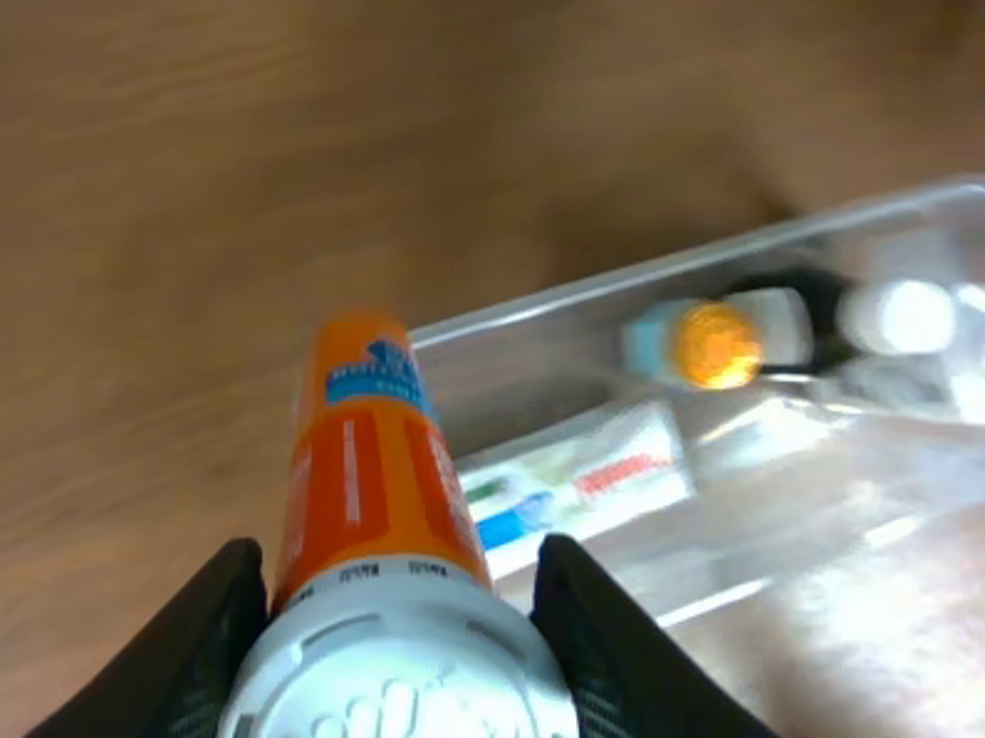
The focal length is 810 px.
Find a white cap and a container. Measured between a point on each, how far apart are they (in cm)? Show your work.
White cap: at (897, 315), depth ≈ 31.2 cm
Container: at (820, 481), depth ≈ 43.2 cm
Offset in the image plane ≈ 9.8 cm
Depth offset = 43.2 − 31.2 = 12.0 cm
Straight-line distance = √(offset in the image plane² + depth offset²) = √(9.8² + 12.0²) = 15.5 cm
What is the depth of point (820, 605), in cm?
42.9
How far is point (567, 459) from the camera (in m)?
0.369
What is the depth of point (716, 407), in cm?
42.3
